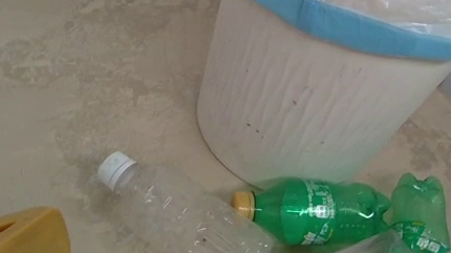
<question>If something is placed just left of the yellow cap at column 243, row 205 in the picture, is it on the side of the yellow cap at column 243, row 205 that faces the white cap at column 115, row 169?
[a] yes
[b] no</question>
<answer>a</answer>
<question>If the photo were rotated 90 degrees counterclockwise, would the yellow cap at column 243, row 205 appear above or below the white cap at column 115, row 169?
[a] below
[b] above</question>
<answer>b</answer>
